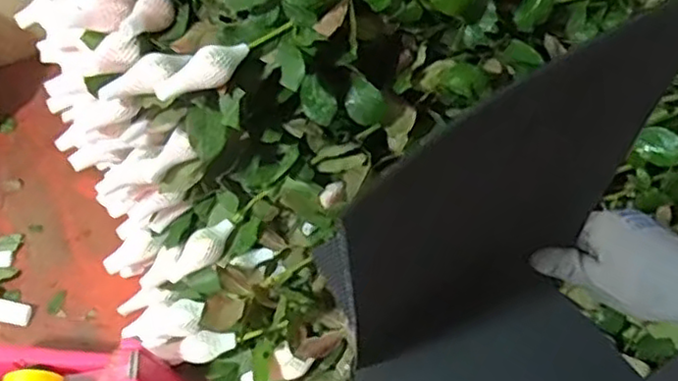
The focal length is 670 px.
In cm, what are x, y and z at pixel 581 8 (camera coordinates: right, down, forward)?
(27.5, -20.7, 76.5)

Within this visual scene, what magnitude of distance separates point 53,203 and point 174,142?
0.289 m

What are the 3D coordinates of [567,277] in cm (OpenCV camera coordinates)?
(18.3, 6.9, 54.4)

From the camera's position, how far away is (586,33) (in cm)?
72.2

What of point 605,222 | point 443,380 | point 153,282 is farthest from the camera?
point 153,282

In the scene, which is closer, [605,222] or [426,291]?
[605,222]

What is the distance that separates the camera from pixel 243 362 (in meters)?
0.678

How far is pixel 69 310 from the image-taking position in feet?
2.388

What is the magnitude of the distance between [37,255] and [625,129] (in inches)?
25.97

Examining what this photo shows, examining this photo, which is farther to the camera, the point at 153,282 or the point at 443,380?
the point at 153,282

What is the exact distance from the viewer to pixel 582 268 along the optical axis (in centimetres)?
53.6

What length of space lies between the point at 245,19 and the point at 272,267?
0.246 m

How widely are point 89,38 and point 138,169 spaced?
12.4cm

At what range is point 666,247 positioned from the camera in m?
0.505

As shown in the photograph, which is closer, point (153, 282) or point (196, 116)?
point (196, 116)

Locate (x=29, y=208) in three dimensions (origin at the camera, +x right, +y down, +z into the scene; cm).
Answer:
(-38.1, 2.2, 80.9)

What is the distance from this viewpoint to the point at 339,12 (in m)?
0.585

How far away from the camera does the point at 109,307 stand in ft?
2.382

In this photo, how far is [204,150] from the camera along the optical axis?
0.586m

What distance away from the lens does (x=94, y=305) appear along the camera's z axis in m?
0.729

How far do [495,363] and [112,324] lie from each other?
39.8cm

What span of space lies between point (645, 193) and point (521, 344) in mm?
221

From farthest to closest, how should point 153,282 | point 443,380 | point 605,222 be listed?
point 153,282 > point 443,380 > point 605,222
